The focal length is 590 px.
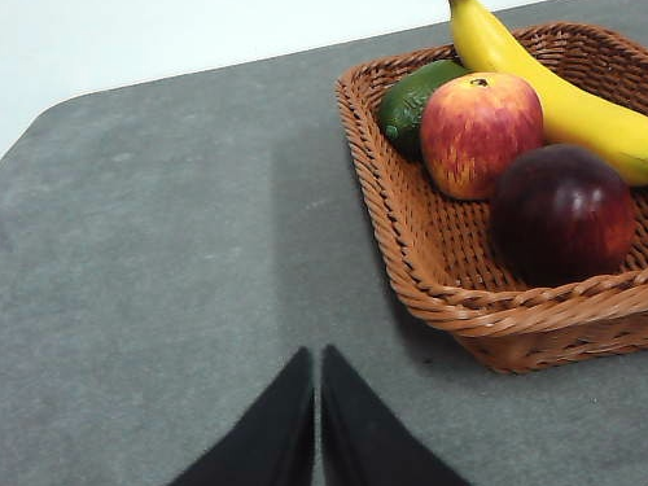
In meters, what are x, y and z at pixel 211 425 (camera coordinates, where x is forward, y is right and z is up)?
(0.264, -0.050, -0.081)

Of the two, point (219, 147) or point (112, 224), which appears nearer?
point (112, 224)

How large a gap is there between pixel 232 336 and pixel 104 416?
0.232 feet

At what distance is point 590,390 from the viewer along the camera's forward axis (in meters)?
0.245

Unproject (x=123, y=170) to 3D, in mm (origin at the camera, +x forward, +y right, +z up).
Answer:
(503, -172, 62)

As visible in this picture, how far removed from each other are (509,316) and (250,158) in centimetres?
31.5

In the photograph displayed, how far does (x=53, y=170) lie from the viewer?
529mm

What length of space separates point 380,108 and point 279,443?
339mm

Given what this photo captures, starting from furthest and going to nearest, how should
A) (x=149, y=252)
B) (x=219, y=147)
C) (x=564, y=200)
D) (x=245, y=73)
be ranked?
1. (x=245, y=73)
2. (x=219, y=147)
3. (x=149, y=252)
4. (x=564, y=200)

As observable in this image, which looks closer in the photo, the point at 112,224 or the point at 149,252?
the point at 149,252

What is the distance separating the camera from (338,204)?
15.71 inches

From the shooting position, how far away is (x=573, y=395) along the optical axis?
24.5 cm

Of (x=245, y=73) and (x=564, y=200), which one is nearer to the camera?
(x=564, y=200)

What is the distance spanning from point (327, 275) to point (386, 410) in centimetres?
24.3

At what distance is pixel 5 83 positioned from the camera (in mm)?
682

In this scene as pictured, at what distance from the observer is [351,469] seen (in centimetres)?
8.3

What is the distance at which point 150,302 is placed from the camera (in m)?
0.344

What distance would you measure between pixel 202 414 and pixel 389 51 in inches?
19.42

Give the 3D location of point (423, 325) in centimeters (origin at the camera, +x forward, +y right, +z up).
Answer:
(29.1, 4.9, -4.1)

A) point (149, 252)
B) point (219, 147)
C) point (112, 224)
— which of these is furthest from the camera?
point (219, 147)

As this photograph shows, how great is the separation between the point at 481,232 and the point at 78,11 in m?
0.545

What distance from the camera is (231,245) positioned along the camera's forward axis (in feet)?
1.243

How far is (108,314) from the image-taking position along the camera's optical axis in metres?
0.342
